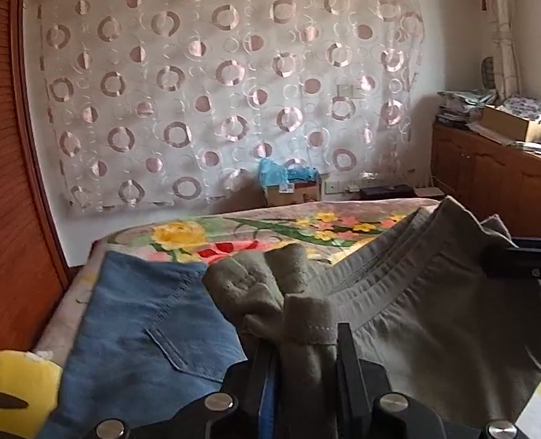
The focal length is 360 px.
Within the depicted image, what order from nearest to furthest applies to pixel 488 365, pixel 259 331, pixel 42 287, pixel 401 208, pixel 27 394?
1. pixel 259 331
2. pixel 488 365
3. pixel 27 394
4. pixel 42 287
5. pixel 401 208

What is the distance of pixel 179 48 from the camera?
1662 millimetres

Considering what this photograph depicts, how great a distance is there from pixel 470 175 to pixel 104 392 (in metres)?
2.00

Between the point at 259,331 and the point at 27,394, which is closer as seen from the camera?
the point at 259,331

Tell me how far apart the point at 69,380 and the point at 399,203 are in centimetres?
136.5

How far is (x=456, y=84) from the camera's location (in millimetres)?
1908

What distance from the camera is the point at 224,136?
1.88m

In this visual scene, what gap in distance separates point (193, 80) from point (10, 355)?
1.61 metres

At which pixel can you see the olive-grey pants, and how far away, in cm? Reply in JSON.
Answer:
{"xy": [431, 322], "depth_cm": 14.9}

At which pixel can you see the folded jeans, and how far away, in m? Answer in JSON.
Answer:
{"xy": [153, 351], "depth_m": 0.232}

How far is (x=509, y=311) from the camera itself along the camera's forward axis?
15.1 cm

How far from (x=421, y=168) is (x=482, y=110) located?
566 mm

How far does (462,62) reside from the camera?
1.86 meters

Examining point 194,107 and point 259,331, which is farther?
point 194,107

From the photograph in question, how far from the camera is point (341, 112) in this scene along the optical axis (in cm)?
190.3

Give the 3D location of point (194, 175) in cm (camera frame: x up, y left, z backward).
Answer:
(23.9, 41.6, -191.8)

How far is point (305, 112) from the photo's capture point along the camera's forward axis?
74.51 inches

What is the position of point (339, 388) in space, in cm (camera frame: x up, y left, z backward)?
(-4.2, -1.7, -8.2)

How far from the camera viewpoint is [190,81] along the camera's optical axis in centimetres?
173.5
